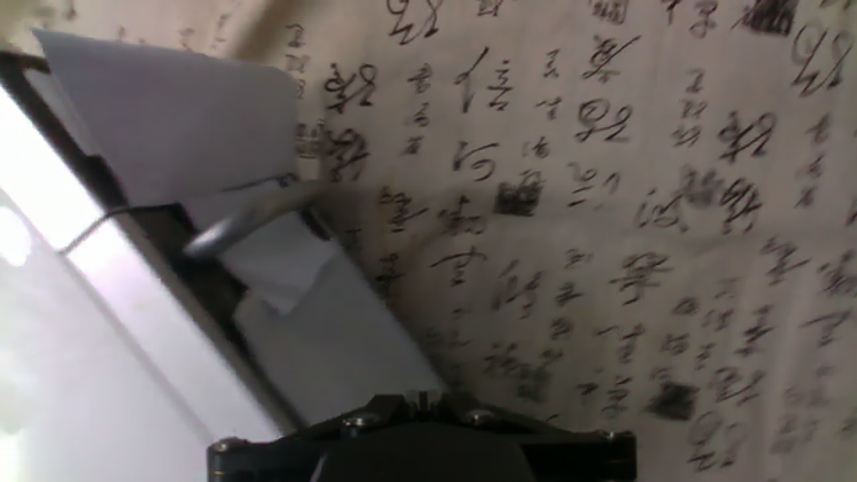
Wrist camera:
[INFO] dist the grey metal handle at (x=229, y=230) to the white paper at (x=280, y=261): 64 mm.
